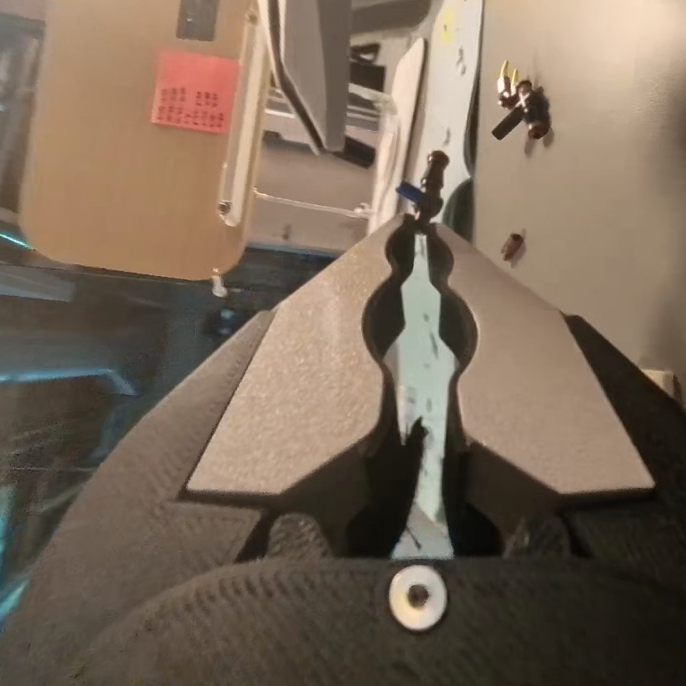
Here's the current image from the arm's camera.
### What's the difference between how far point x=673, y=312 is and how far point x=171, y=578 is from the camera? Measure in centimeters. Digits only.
4.2

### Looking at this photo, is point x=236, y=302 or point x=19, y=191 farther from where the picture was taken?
point x=236, y=302

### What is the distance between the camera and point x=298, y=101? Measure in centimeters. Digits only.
13.7

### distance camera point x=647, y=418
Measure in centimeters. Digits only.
7.0

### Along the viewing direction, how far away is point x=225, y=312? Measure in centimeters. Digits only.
495.2

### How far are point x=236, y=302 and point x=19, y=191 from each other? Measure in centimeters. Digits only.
186.8

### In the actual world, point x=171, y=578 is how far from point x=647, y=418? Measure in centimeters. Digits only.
6.9

